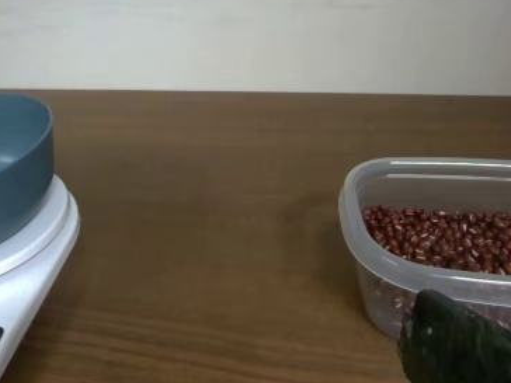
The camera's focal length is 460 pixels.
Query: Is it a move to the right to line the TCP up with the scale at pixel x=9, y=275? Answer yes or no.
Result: no
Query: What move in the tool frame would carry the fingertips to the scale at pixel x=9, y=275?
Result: 12.8 cm to the left, 14.1 cm down and 17.2 cm forward
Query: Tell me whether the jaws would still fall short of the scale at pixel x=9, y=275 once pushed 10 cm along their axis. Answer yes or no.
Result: yes
